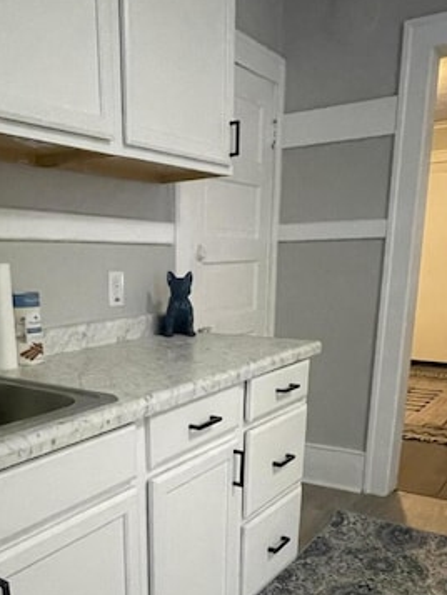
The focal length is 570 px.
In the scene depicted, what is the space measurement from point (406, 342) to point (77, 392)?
2.05m

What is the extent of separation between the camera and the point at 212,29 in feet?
6.68

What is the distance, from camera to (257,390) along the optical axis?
5.84ft

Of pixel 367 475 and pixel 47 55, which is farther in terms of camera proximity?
pixel 367 475

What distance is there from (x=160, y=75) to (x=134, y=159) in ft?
0.82

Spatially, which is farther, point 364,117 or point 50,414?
point 364,117

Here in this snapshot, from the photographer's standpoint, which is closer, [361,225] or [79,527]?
[79,527]

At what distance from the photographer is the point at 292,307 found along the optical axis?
3163 mm

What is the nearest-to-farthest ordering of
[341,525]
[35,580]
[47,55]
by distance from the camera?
[35,580] → [47,55] → [341,525]

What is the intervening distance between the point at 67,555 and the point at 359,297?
2222 mm

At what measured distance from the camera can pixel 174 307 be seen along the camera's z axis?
2242 mm

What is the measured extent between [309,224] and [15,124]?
1962 mm

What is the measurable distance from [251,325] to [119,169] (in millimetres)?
1283

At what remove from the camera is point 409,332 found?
2950mm

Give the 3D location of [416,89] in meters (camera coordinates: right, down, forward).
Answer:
(0.81, -0.85, 2.88)

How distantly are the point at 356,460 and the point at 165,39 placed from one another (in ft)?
7.05

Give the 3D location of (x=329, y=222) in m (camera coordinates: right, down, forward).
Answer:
(0.50, -0.32, 3.07)

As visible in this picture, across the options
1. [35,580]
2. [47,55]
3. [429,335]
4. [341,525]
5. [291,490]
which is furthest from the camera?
[429,335]

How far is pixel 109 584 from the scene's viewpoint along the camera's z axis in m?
1.18

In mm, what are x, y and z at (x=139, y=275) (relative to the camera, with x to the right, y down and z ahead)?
(-331, -60, 2226)

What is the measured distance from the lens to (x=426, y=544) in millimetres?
2384

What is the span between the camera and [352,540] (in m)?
2.39

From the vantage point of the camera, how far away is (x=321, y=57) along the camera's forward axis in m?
3.10
